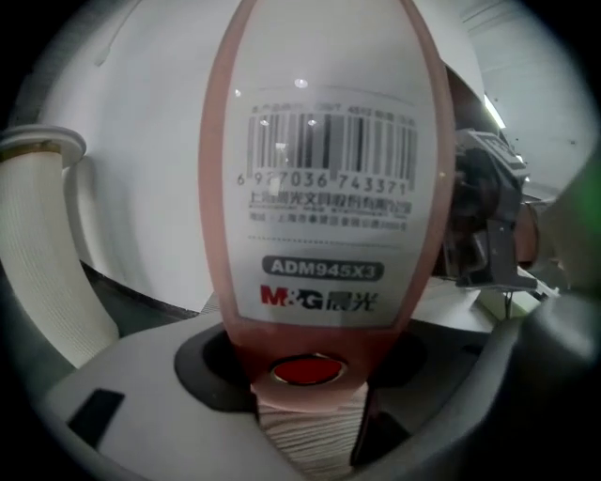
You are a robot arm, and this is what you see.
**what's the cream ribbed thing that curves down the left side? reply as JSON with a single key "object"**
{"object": "ribbed tube or sleeve"}

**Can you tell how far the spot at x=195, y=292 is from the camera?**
410 mm

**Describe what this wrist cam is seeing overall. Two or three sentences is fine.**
A pink-edged item with a white M&G label and barcode fills the middle of the view, held close to the camera by the gripper. A cream ribbed tube stands on the left, and dark mechanical hardware is visible on the right. The background is a white wall and a ceiling with a bright light.

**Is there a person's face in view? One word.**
No

